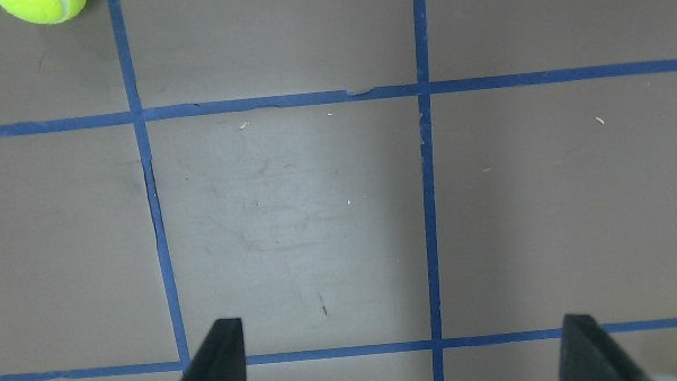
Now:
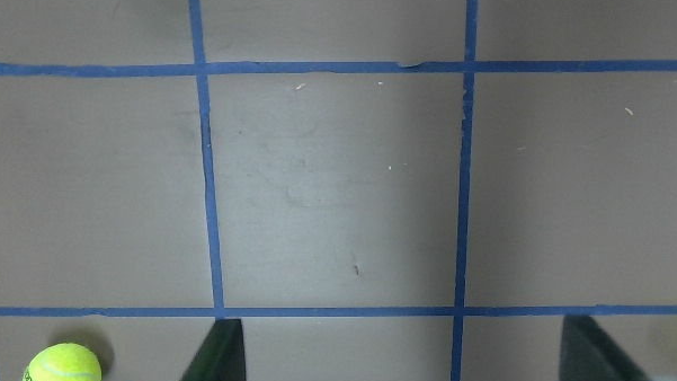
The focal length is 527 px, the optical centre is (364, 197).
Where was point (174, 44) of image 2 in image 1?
[106, 93]
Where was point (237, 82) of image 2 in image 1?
[177, 127]
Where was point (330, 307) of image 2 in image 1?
[302, 350]
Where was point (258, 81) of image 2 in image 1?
[199, 124]
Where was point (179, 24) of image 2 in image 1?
[109, 70]
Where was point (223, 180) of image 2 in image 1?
[174, 230]
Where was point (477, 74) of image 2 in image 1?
[432, 96]
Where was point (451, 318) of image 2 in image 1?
[429, 352]
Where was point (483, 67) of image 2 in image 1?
[438, 87]
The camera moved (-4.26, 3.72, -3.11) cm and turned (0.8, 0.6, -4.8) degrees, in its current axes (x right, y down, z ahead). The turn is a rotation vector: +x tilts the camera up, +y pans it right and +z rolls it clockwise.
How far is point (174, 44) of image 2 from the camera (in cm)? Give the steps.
In image 1: (106, 93)
Lens distortion: small
Without the rotation = (106, 93) rotated by (-0.8, -0.6, 4.8) degrees = (109, 79)
Shift in x = 109 - 174 = -65 px
Pixels from centre = 109 - 364 = -255 px
Depth = (focal length · move right - pixels from centre · move ahead) / shift = (527 · (-4.26) - (-255) · (-3.11)) / (-65) = (-2245.02 - 793.05) / (-65) = -3038.07 / (-65) = 46.7 cm
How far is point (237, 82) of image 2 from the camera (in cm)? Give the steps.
In image 1: (177, 127)
Lens distortion: small
Without the rotation = (177, 127) rotated by (-0.8, -0.6, 4.8) degrees = (177, 119)
Shift in x = 177 - 237 = -60 px
Pixels from centre = 177 - 364 = -187 px
Depth = (focal length · move right - pixels from centre · move ahead) / shift = (527 · (-4.26) - (-187) · (-3.11)) / (-60) = (-2245.02 - 581.57) / (-60) = -2826.59 / (-60) = 47.1 cm
